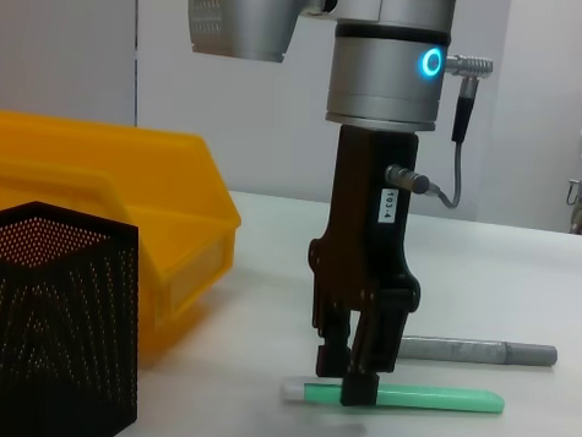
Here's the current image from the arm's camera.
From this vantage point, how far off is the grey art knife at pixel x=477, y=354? 49.2 centimeters
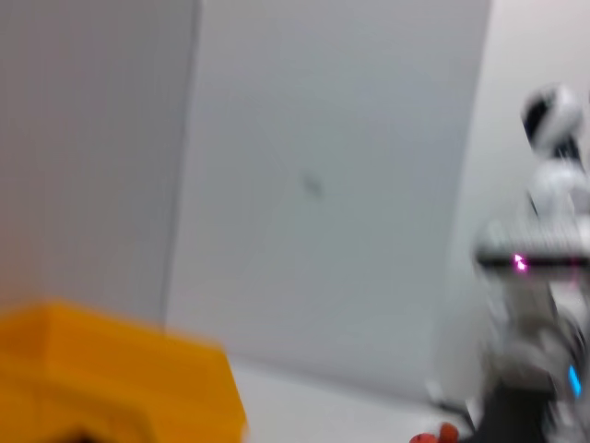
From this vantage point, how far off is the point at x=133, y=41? 63.5 centimeters
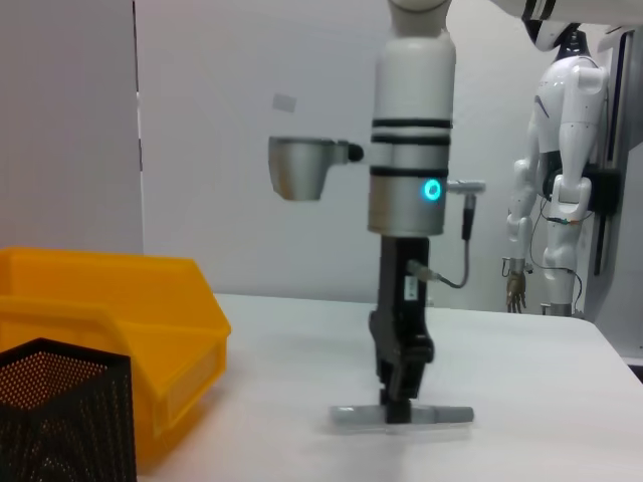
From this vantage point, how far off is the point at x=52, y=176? 64.5 centimeters
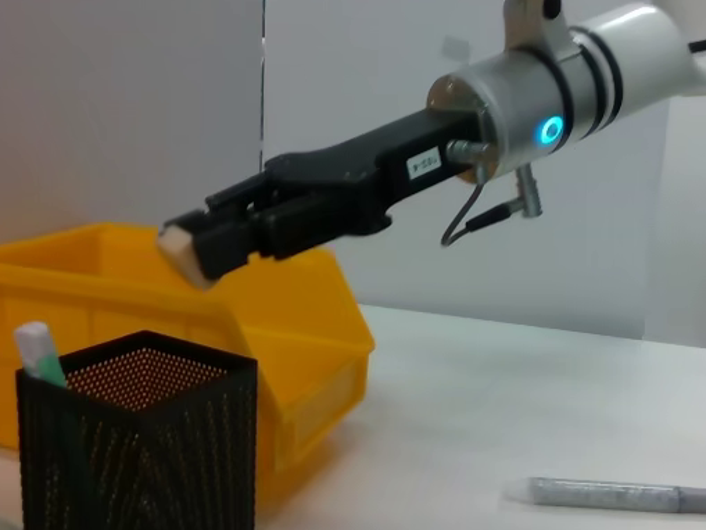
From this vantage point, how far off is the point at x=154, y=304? 45.3 centimeters
